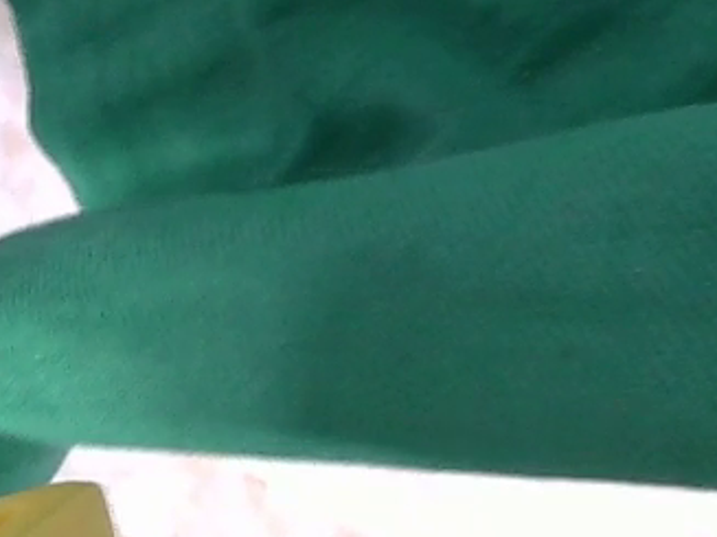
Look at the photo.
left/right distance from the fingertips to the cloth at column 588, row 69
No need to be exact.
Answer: right by 0.02m
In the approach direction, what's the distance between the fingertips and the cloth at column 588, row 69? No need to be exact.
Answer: 0.10m
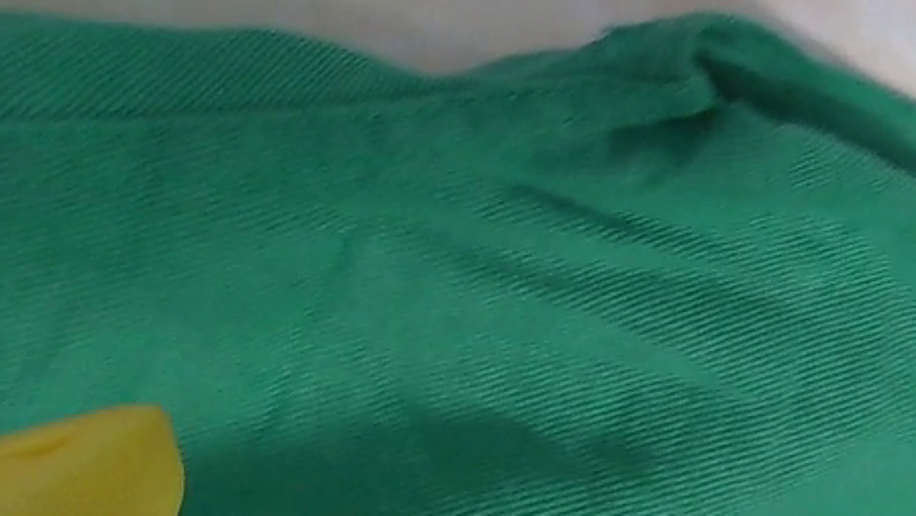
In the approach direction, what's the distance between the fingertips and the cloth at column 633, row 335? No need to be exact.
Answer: 0.07m
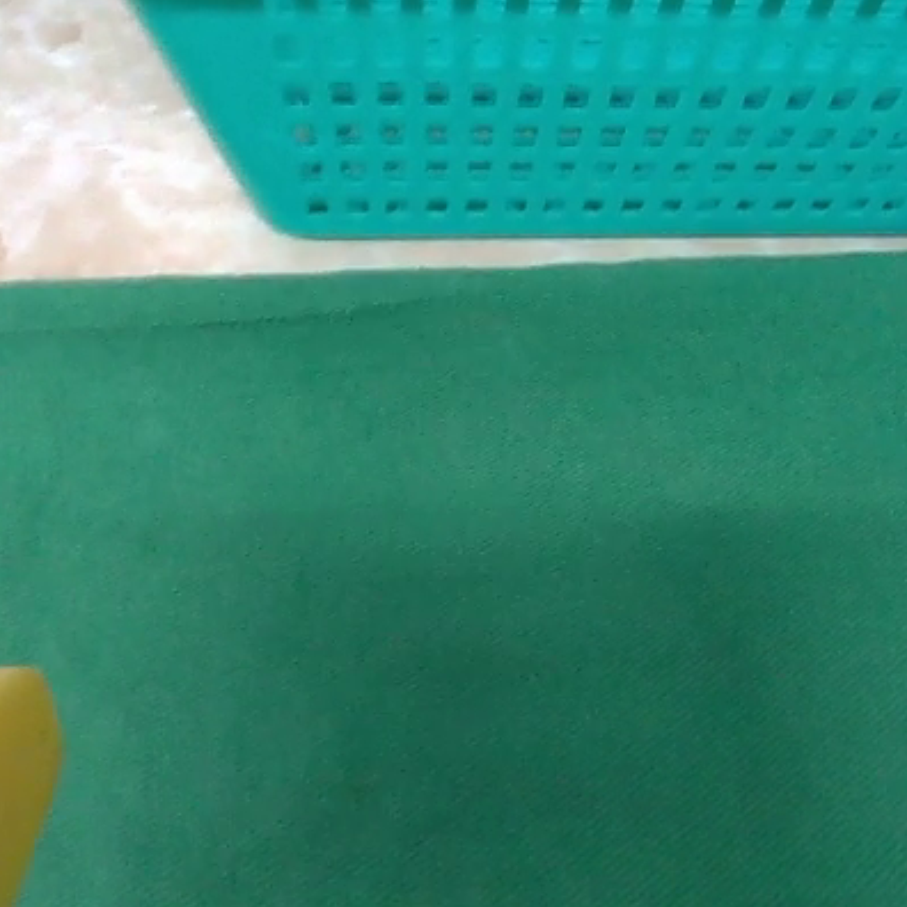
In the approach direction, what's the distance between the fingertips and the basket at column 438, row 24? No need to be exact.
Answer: 0.13m
